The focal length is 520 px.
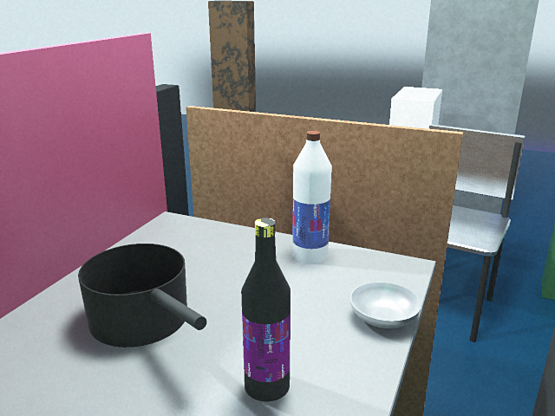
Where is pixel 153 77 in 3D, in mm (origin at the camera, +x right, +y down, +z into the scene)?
(-329, -348, 1398)

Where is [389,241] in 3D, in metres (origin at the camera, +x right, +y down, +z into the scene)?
(0.321, 0.095, 1.499)

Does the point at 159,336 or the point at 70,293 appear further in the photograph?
the point at 70,293

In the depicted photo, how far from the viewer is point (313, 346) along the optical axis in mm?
974

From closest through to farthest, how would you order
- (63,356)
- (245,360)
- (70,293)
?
(245,360) < (63,356) < (70,293)

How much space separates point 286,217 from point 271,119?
1.004 feet

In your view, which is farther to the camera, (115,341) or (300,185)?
(300,185)

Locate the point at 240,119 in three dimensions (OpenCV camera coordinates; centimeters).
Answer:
(-10.8, -26.1, 154.2)

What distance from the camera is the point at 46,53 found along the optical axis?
1060 mm

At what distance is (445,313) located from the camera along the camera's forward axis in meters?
2.539

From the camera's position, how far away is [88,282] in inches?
41.05

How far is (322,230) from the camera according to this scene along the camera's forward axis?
1.231m

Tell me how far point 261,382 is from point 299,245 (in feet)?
1.526

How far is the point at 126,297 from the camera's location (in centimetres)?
92.6

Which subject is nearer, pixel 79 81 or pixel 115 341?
pixel 115 341

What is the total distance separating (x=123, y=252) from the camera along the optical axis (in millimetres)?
1100

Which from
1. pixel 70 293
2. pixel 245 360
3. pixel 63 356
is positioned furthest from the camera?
pixel 70 293

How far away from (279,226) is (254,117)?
13.59 inches

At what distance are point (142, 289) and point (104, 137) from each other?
383 mm

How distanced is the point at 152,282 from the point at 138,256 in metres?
0.068

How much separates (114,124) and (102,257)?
0.372m

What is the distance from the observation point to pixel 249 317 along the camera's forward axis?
792mm

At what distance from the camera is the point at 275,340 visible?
80.1cm
